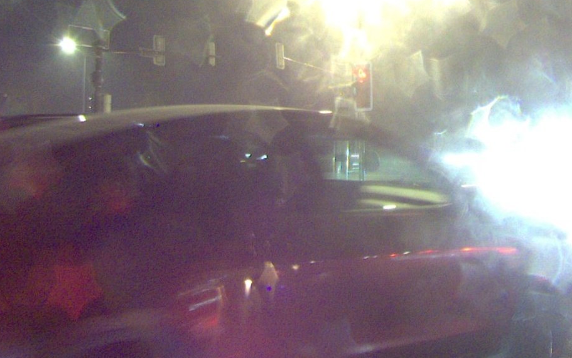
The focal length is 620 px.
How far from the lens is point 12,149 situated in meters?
2.25

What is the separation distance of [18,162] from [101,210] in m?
1.60

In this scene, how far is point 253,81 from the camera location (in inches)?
2114

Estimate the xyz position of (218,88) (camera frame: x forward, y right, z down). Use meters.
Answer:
(53.13, -5.81, -7.60)

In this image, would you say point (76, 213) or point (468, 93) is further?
point (468, 93)

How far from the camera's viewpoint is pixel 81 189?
2316 mm

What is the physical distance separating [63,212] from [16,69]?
246 ft

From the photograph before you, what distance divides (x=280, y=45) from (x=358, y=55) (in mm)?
16649

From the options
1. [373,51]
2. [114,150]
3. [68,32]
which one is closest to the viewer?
[114,150]

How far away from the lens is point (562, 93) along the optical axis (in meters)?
43.3

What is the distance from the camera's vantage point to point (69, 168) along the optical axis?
235cm

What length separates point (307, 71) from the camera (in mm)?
48883

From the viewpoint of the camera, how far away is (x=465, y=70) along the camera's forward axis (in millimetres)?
48200

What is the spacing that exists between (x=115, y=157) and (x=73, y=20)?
25.5m

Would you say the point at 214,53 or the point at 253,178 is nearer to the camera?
the point at 253,178

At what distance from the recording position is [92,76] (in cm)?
2619

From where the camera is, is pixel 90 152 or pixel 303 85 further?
pixel 303 85

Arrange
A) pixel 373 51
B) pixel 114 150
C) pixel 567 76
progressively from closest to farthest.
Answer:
pixel 114 150
pixel 373 51
pixel 567 76

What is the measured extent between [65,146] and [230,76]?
177ft

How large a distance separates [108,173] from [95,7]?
25.8 m

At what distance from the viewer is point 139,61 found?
199 ft

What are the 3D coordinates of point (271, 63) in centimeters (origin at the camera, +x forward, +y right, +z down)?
(3314, -78, -606)

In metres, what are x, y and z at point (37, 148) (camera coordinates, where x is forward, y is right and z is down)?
(2.32, -0.92, -0.11)
